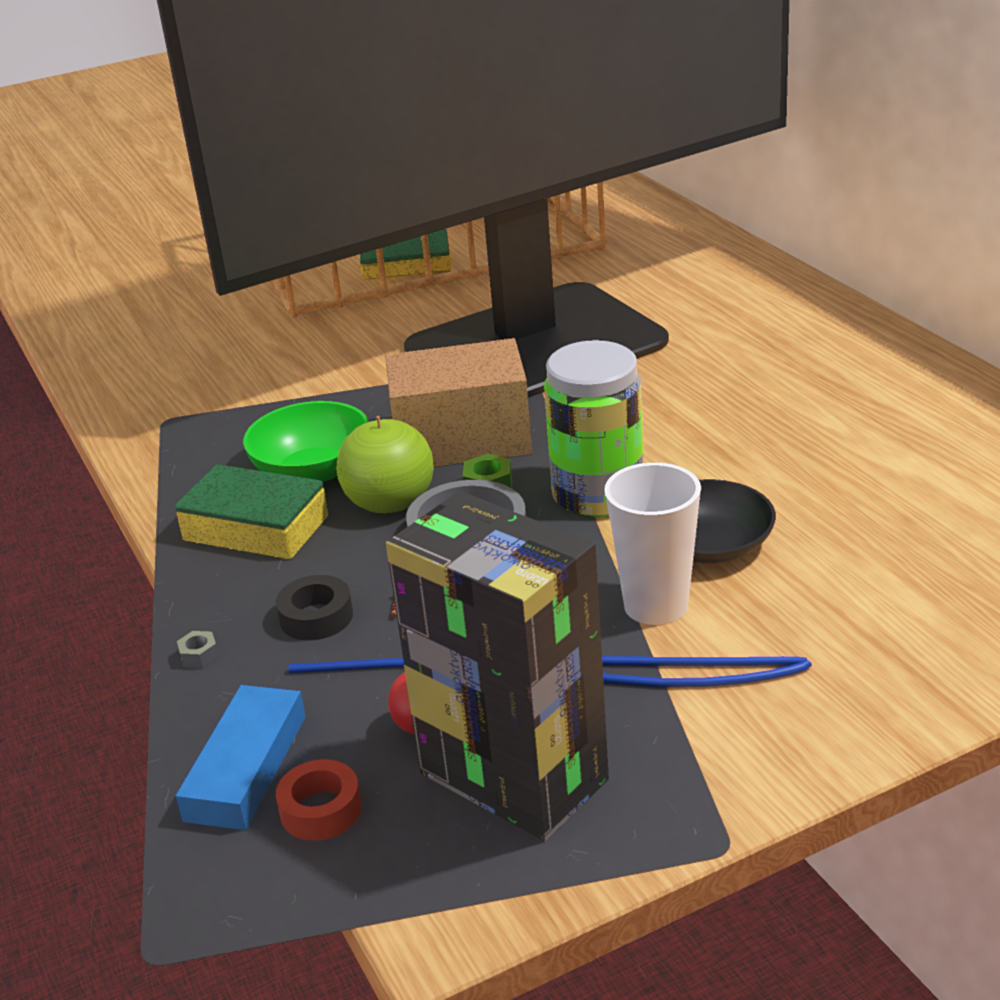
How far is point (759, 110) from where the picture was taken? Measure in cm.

Close to 144.4 centimeters.

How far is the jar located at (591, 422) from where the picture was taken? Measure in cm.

Close to 113.0 centimeters.

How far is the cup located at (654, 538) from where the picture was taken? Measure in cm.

Close to 101.2 centimeters.

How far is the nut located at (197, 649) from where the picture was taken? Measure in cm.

Close to 106.0 centimeters.

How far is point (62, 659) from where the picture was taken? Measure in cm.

Close to 247.5 centimeters.

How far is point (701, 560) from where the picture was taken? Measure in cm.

Close to 109.7 centimeters.

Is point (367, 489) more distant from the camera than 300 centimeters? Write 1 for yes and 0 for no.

0

